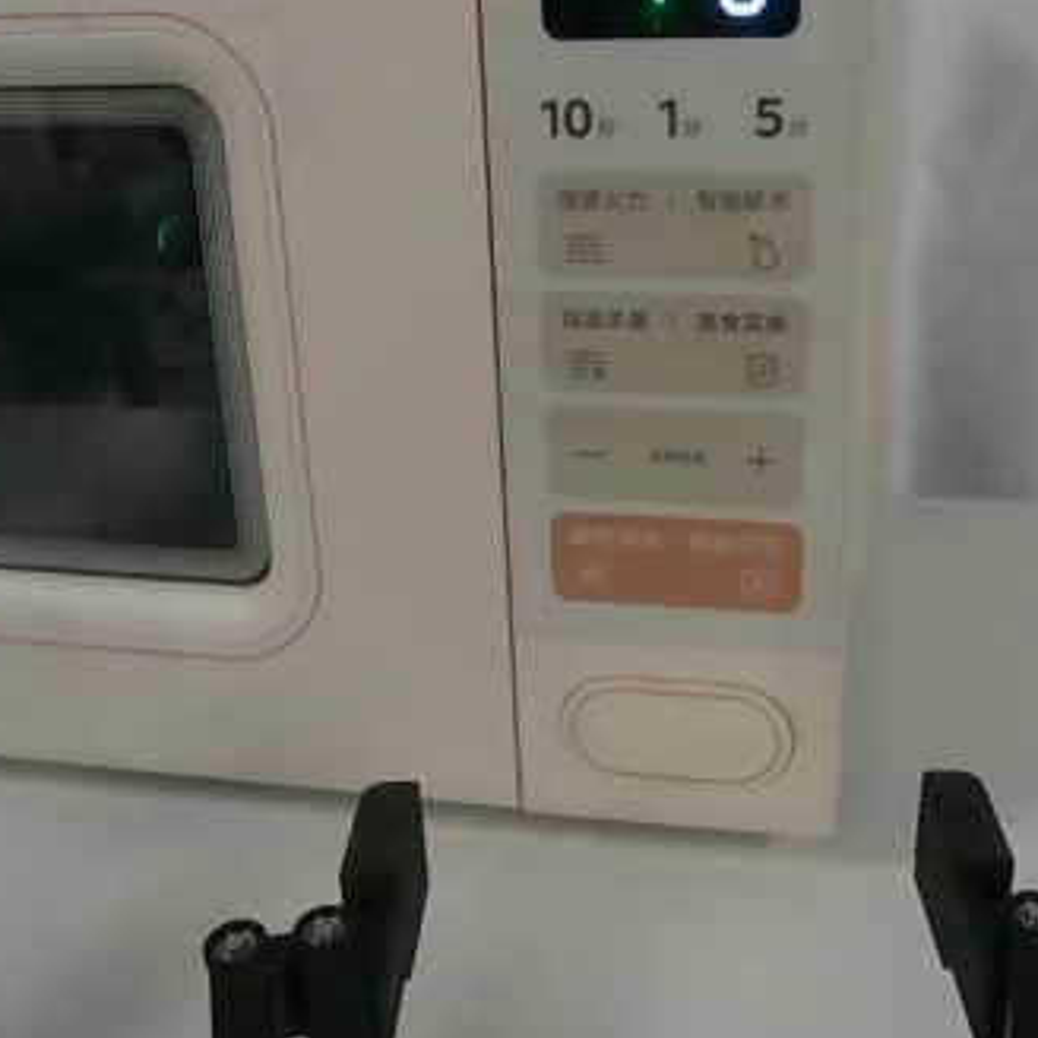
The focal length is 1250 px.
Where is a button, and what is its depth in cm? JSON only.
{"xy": [681, 732], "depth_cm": 30.6}
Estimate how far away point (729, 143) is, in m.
0.259
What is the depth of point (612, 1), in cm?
25.5
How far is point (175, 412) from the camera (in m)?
0.312
